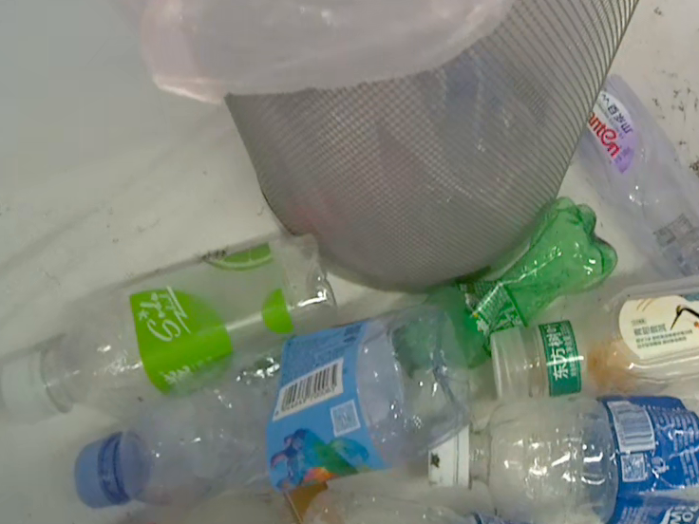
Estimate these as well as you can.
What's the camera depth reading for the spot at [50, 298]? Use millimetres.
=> Approximately 447 mm.
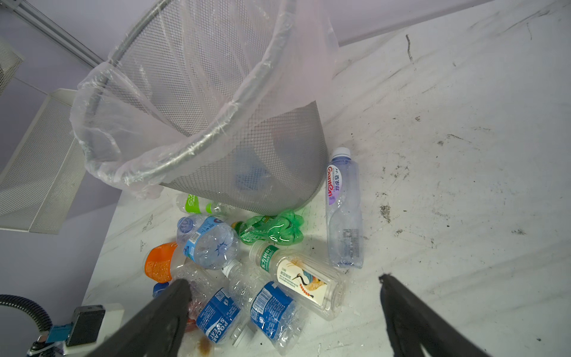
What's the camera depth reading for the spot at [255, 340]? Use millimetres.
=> Approximately 342 mm.
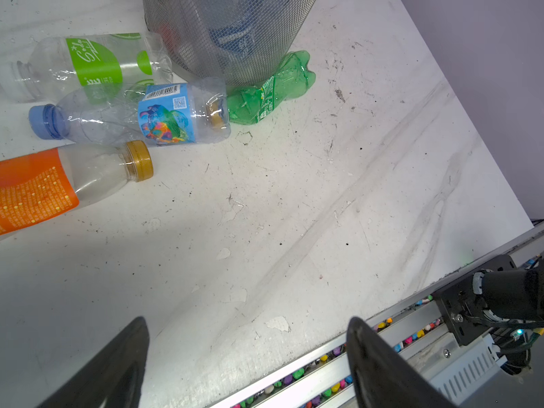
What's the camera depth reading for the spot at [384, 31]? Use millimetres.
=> Approximately 557 mm.
